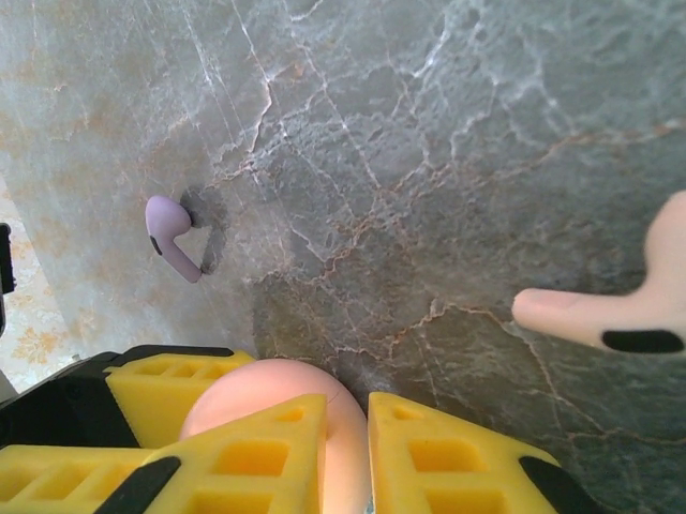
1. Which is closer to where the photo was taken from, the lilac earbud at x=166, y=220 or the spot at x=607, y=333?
the spot at x=607, y=333
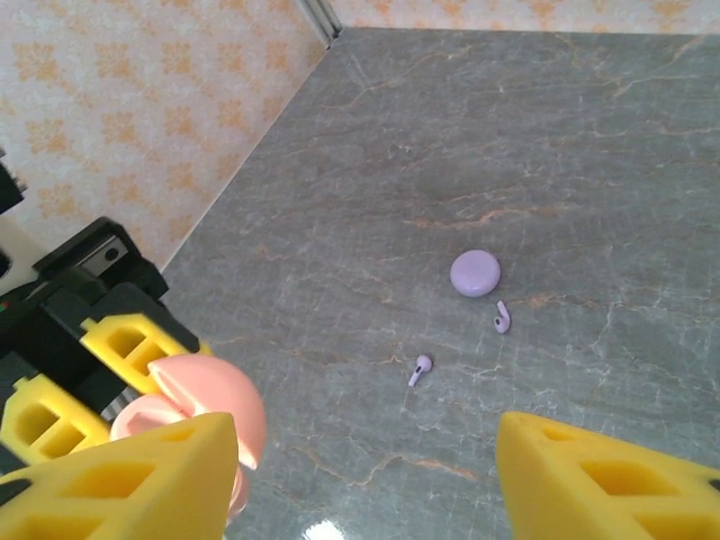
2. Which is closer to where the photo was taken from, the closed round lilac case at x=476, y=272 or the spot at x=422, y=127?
the closed round lilac case at x=476, y=272
